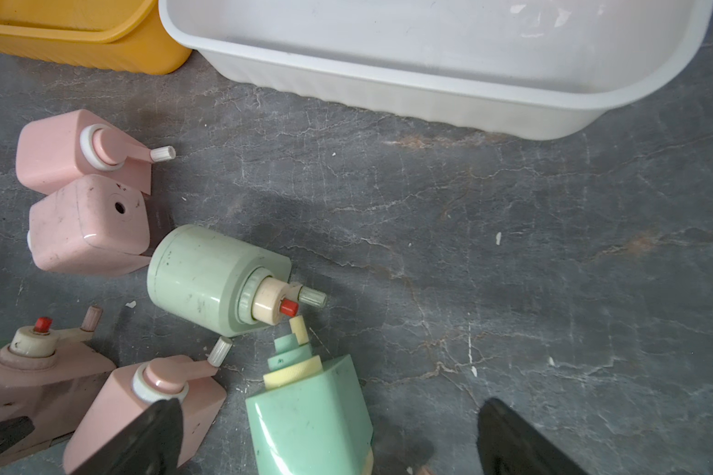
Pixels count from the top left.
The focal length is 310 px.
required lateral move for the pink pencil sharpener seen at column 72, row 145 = left
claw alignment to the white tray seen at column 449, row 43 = 3.9 inches right / 4.3 inches up
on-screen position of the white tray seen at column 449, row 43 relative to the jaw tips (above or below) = above
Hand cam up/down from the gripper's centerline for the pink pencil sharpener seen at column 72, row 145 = up
